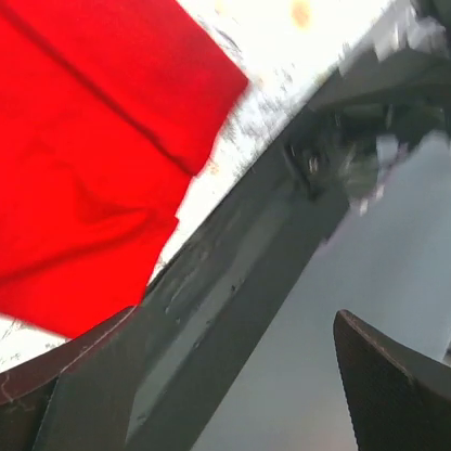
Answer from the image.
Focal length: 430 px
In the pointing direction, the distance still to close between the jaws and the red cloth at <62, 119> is 15.1 centimetres.
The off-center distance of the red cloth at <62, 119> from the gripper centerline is 10.9 centimetres left.
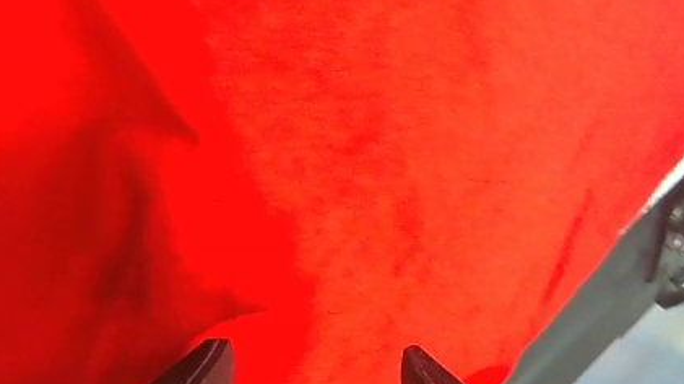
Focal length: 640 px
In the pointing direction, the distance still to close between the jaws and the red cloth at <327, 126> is 4.2 centimetres.
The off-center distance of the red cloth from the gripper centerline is 0.4 centimetres right.
